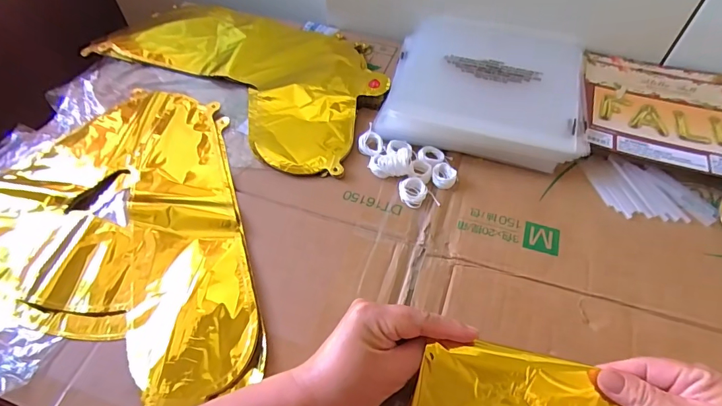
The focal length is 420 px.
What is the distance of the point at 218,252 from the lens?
0.399m

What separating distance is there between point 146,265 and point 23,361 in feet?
0.407

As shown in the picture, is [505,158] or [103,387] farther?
[505,158]

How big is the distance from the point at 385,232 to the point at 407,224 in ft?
0.084

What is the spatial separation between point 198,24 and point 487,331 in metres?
0.579

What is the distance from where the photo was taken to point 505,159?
0.477 meters

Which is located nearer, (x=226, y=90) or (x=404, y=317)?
(x=404, y=317)

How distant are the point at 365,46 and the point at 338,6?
0.082m

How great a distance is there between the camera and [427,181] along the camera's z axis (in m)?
0.457

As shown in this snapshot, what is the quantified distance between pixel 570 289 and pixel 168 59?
1.924 feet

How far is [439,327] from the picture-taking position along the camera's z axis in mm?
290

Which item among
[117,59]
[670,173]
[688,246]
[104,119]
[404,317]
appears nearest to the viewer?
[404,317]

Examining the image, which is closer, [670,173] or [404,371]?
[404,371]

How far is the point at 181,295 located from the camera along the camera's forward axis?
37.3 cm

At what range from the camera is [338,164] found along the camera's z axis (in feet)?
1.553

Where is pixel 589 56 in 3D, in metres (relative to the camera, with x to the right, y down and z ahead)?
(0.301, -0.191, 0.571)

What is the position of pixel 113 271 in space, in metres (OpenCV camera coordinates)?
(-0.235, 0.066, 0.395)

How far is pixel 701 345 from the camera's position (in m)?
0.346

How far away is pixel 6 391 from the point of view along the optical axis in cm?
33.1

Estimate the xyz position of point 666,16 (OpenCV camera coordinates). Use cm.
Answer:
(44.1, -26.7, 63.2)

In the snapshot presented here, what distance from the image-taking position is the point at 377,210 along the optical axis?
0.440m

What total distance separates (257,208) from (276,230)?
36 millimetres

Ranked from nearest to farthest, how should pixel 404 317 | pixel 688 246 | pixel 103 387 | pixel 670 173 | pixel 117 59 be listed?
pixel 404 317
pixel 103 387
pixel 688 246
pixel 670 173
pixel 117 59
